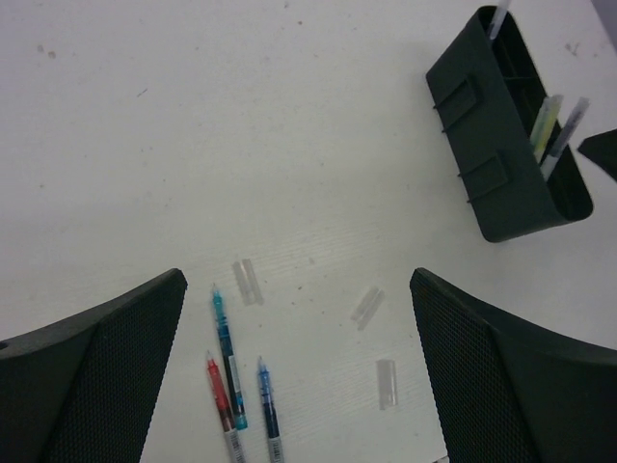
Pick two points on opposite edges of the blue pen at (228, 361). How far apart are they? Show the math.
Actual size ≈ 12.1 cm
Edge pixels: (214, 285), (242, 428)
Size in the image = sqrt((242 - 214)^2 + (428 - 285)^2) = 146 px
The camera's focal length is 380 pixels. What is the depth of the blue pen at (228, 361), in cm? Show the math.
Distance = focal length * actual size / size in the image = 380 * 12.1 / 146 = 31.5 cm
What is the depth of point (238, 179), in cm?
36.9
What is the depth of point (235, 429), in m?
0.306
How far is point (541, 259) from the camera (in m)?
0.448
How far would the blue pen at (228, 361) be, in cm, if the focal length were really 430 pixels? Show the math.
Distance = focal length * actual size / size in the image = 430 * 12.1 / 146 = 35.6 cm
